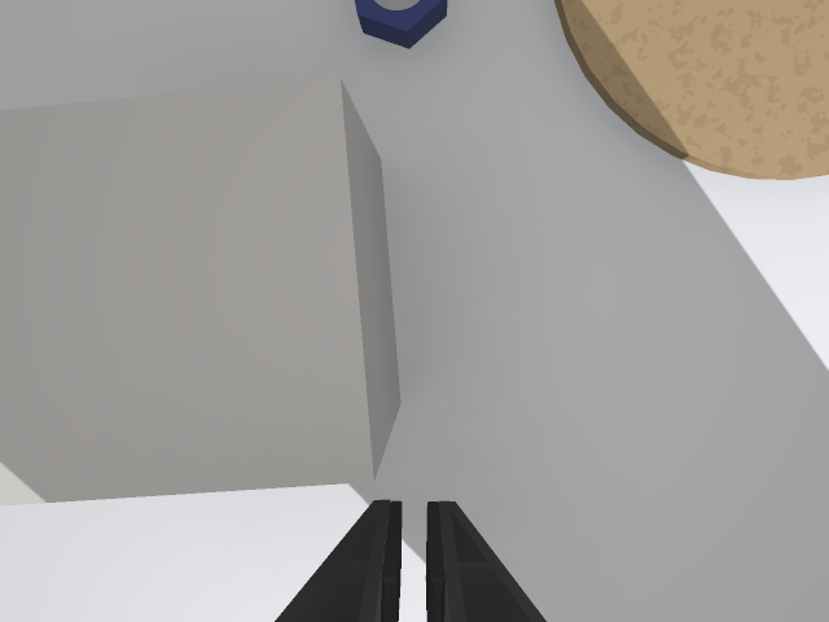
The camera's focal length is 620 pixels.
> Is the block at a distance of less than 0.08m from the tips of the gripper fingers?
Yes.
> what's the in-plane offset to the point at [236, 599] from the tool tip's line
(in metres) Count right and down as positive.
-0.035, 0.019
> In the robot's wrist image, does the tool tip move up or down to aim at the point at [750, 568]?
down
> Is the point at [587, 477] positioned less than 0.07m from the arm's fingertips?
Yes.
